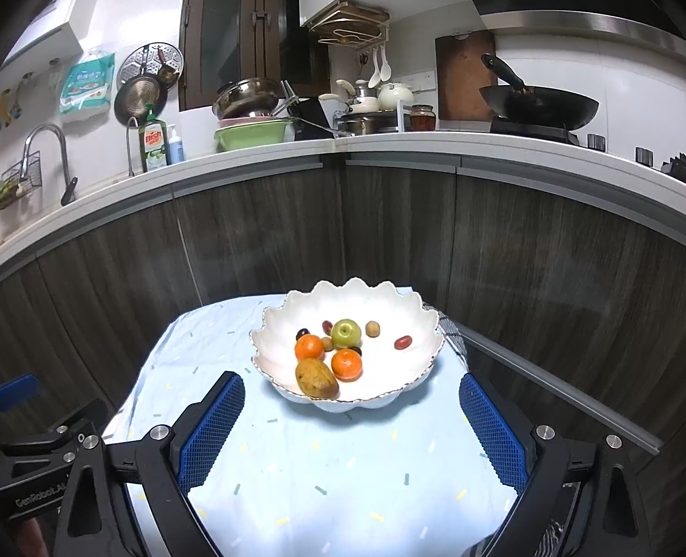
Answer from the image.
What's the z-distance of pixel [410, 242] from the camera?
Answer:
0.621 meters
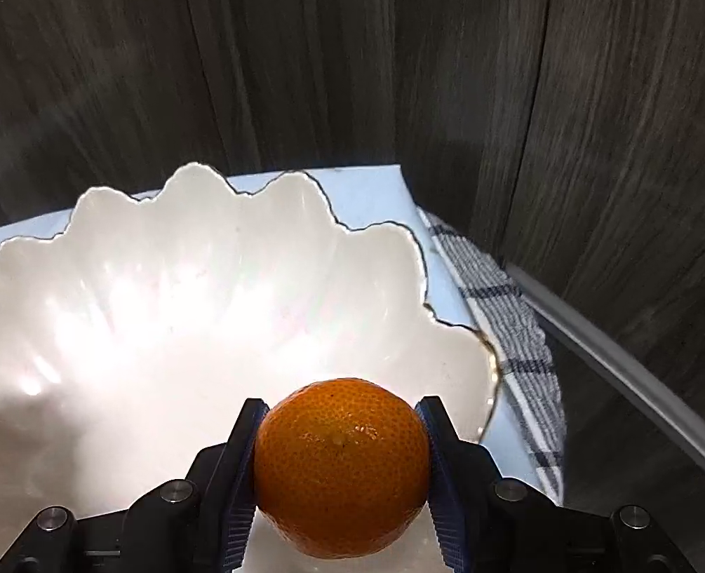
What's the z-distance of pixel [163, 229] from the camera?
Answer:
0.224 meters
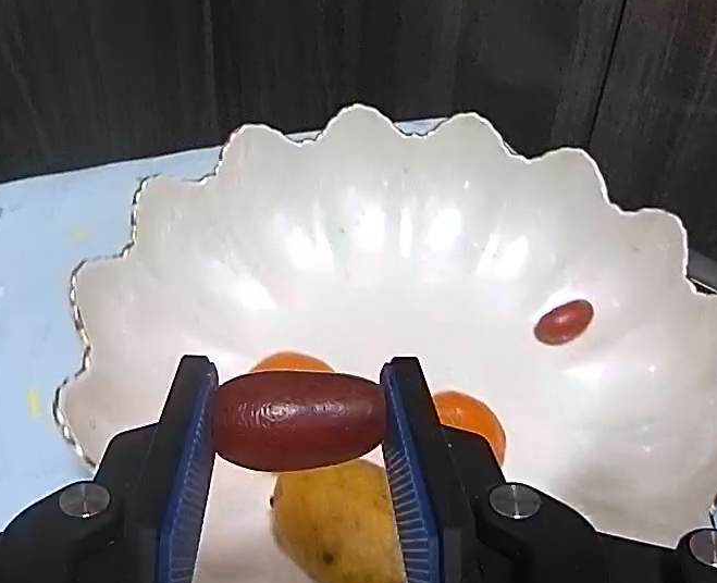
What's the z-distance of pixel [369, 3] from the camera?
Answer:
0.505 meters
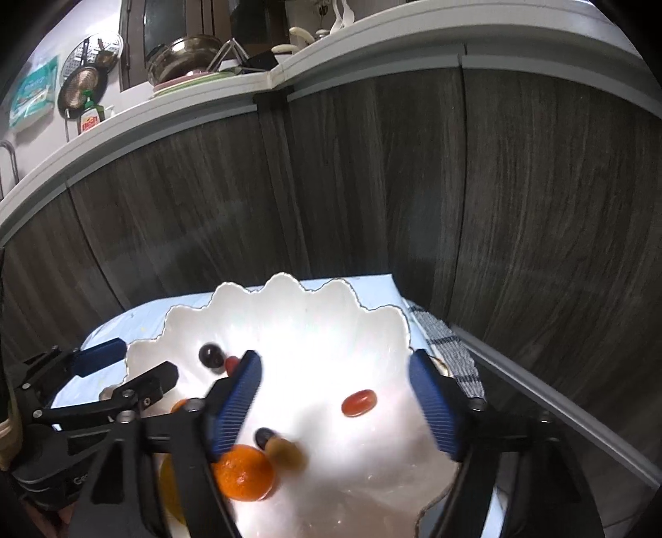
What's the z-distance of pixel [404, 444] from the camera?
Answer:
0.144 meters
